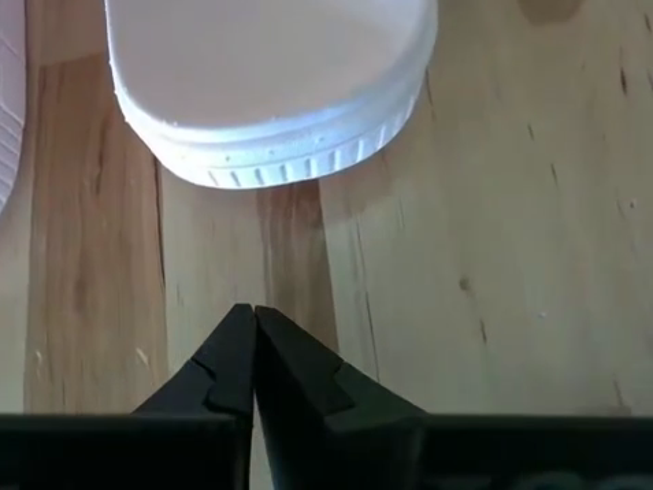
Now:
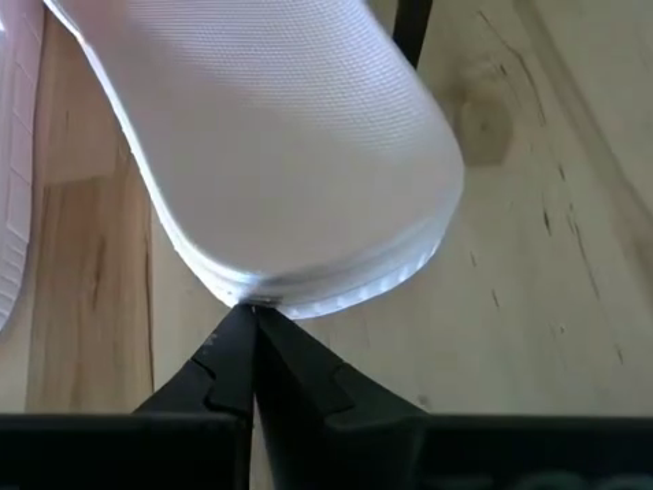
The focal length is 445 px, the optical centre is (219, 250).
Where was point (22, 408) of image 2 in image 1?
[25, 299]
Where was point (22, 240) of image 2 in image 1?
[16, 120]
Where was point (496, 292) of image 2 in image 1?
[554, 165]
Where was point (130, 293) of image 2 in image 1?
[137, 177]
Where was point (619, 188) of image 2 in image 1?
out of view
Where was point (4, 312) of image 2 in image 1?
[0, 197]
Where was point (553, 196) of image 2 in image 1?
[635, 53]
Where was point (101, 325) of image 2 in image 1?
[107, 211]
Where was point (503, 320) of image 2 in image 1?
[560, 196]
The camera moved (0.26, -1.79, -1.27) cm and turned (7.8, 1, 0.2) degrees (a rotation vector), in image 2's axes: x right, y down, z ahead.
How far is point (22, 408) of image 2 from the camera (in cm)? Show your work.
Match in image 1: (25, 299)
Lens distortion: small
Without the rotation = (25, 299) rotated by (-7.8, -1, -0.2) degrees = (11, 363)
Disparity in y = 363 − 408 = -45 px
Pixels from centre = 363 − 250 = 113 px
Depth = (focal length × move down − pixels from centre × move ahead) ÷ disparity = (445 × (-1.79) − 113 × (-1.27)) ÷ (-45) = (-796.55 − (-143.51)) ÷ (-45) = -653.04 ÷ (-45) = 14.5 cm
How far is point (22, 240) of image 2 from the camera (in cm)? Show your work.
Match in image 1: (16, 120)
Lens distortion: small
Without the rotation = (16, 120) rotated by (-7.8, -1, -0.2) degrees = (12, 184)
Disparity in y = 184 − 240 = -56 px
Pixels from centre = 184 − 250 = -66 px
Depth = (focal length × move down − pixels from centre × move ahead) ÷ disparity = (445 × (-1.79) − (-66) × (-1.27)) ÷ (-56) = (-796.55 − 83.82) ÷ (-56) = -880.37 ÷ (-56) = 15.7 cm
